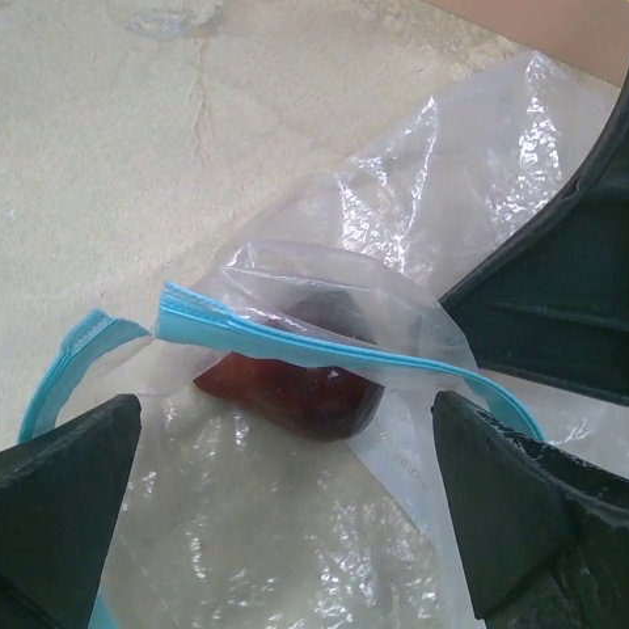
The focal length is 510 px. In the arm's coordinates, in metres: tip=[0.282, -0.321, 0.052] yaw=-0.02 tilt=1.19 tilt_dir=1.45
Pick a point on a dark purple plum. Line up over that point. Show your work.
Dark purple plum: pixel (296, 385)
Spot straight below the gripper: (269, 417)
Error right in the image: about 0.007 m
Error up in the image: about 0.009 m
Image right, in the arm's axes = (cos(yaw), sin(yaw)) = (cos(-0.02), sin(-0.02)) = (1.000, -0.020)
Image up, in the arm's axes = (-sin(yaw), cos(yaw)) = (0.020, 1.000)
Move = error right * image right + error up * image up = 0.007 * (1.000, -0.020) + 0.009 * (0.020, 1.000) = (0.007, 0.009) m
New position = tip + move = (0.282, -0.321) + (0.007, 0.009) = (0.289, -0.312) m
Length of the move = sqrt(0.007^2 + 0.009^2) = 0.011 m
Lined up already (within 0.02 m)? 0.011 < 0.02, so yes
